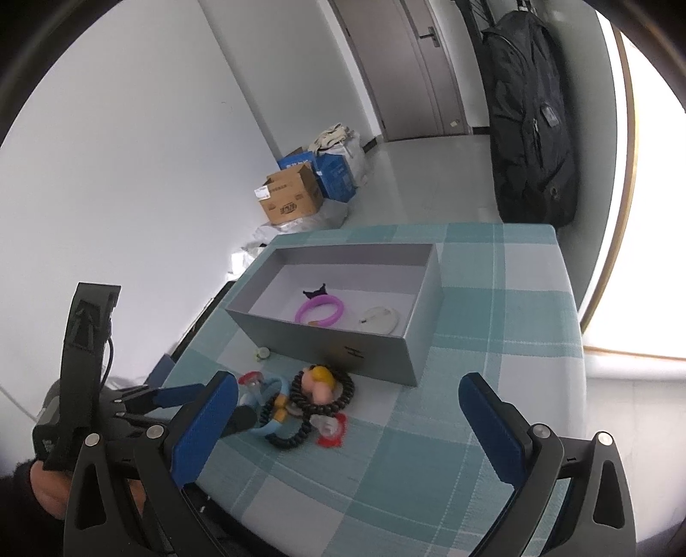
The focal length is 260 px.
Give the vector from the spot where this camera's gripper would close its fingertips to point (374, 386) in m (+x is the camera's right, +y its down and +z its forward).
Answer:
(0.019, 0.035, 0.072)

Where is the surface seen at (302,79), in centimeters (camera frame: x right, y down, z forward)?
(-33.1, -150.6, 134.8)

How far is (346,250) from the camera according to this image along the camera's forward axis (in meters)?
0.25

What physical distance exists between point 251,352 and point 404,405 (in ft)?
0.58

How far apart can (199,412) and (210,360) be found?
0.25 metres

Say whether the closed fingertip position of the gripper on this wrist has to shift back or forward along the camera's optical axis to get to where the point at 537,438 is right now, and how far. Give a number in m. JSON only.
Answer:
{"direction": "back", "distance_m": 0.074}

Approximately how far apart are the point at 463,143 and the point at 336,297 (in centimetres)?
214.1

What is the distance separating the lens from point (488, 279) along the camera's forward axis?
23.7cm

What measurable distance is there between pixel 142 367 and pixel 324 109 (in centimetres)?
199.3

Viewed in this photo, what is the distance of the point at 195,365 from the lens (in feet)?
0.94

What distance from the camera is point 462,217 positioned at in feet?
3.47

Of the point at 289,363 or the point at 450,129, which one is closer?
the point at 289,363

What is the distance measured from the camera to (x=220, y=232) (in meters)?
1.10

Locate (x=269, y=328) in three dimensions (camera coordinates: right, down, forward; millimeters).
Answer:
(-70, 28, 222)

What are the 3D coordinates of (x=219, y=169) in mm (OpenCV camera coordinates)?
(-611, -601, 1028)

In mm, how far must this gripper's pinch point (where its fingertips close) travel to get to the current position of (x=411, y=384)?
81

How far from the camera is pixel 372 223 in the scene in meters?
1.24

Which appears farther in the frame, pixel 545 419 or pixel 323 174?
pixel 323 174

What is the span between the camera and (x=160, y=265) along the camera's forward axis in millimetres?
878

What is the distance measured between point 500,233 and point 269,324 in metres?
0.28

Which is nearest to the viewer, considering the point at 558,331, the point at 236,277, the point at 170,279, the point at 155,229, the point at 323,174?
the point at 558,331

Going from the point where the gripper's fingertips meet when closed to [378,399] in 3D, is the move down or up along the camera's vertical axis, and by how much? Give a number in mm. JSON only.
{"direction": "down", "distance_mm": 42}

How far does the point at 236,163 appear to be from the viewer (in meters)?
1.09

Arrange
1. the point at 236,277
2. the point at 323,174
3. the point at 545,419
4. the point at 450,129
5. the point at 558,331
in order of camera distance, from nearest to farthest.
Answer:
the point at 545,419
the point at 558,331
the point at 236,277
the point at 323,174
the point at 450,129

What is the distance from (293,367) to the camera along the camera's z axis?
244 millimetres

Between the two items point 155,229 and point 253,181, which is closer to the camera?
point 155,229

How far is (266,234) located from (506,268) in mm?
1182
